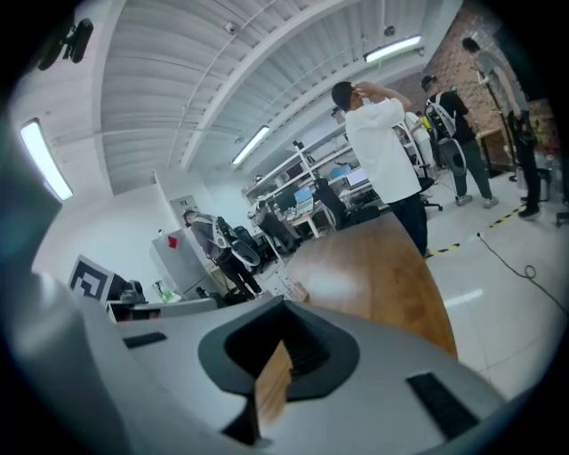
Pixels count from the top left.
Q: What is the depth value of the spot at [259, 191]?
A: 13.1 feet
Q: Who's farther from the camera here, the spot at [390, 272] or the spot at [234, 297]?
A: The spot at [234, 297]
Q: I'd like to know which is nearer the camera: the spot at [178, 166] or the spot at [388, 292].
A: The spot at [388, 292]
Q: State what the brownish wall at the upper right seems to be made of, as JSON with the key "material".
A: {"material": "brick"}
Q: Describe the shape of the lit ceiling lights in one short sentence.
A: They are long, narrow and straight.
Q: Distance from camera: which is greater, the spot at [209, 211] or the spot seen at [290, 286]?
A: The spot at [209, 211]
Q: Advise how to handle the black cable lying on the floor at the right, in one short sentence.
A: Pick it up gently and coil it loosely so nobody trips on it.
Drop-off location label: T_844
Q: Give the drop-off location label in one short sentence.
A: The drop-off location label is T_844.
